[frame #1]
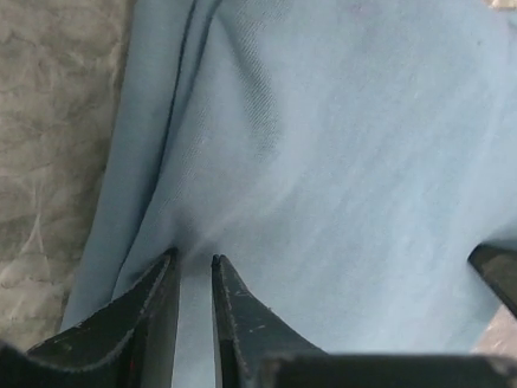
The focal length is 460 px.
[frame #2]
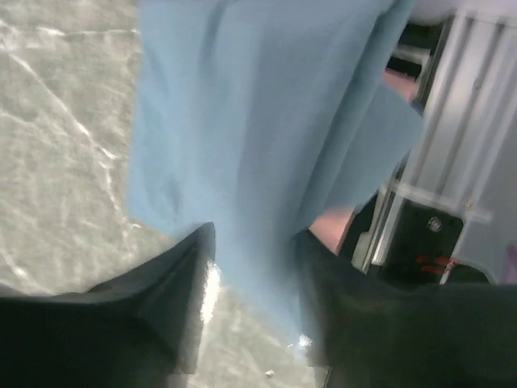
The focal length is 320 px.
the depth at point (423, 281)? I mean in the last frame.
Looks like 337 millimetres.
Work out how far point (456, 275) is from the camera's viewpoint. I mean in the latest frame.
Maybe 366 millimetres.
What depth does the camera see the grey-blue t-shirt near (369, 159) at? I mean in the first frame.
Roughly 192 millimetres.
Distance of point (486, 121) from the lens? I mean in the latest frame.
Roughly 327 millimetres from the viewpoint.
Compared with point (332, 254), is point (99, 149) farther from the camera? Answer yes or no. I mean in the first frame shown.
No
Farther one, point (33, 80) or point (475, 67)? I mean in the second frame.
Point (33, 80) is the more distant one.
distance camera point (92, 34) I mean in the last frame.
Estimated at 346 millimetres.
